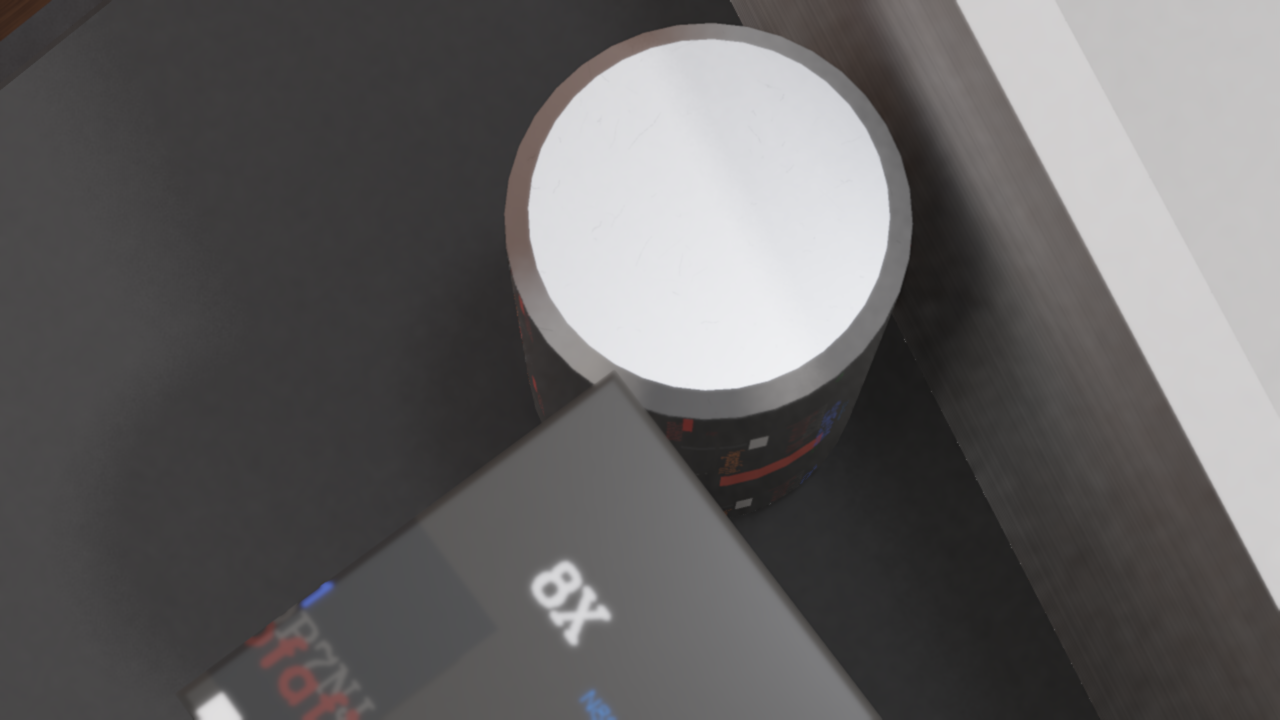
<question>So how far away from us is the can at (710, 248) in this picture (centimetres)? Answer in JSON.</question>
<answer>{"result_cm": 48.1}</answer>
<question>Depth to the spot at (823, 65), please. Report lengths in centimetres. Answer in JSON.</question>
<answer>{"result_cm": 49.0}</answer>
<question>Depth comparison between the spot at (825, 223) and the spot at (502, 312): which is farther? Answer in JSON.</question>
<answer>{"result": "spot at (502, 312)"}</answer>
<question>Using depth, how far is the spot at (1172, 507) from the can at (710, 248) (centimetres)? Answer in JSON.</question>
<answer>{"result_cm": 8.4}</answer>
